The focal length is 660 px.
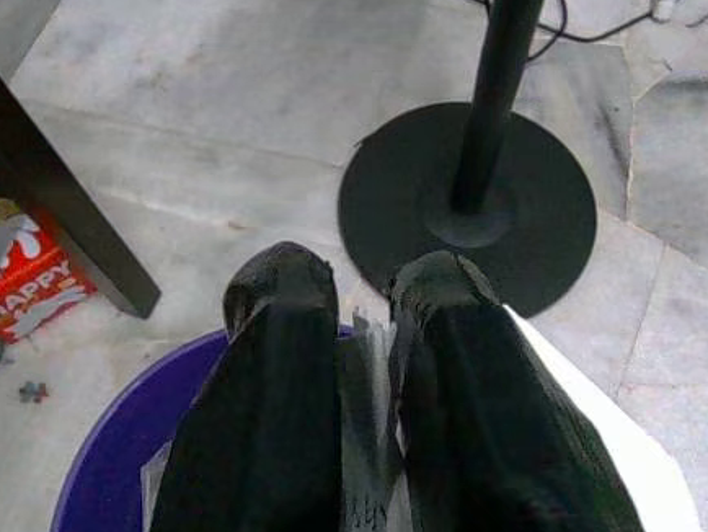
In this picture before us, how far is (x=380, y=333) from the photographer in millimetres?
92

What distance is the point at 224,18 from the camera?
90.1cm

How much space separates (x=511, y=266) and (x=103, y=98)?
0.56m

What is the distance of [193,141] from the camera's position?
824mm

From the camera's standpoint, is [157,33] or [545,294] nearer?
[545,294]

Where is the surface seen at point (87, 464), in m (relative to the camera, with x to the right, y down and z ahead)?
(-0.157, 0.117, 0.383)

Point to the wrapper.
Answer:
[592, 500]

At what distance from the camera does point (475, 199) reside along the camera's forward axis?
727 mm

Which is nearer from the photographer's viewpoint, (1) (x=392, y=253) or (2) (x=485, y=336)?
(2) (x=485, y=336)

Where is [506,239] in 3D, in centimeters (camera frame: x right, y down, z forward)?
(16.6, -3.0, 74.6)

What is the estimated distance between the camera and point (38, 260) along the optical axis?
0.64 meters

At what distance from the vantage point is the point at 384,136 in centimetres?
80.3

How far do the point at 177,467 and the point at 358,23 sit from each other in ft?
2.96

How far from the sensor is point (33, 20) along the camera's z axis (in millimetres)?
905

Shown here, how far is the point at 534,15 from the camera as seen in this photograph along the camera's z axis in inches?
20.12

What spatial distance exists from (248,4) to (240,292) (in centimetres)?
91.3

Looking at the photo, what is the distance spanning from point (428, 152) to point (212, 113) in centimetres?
28.1
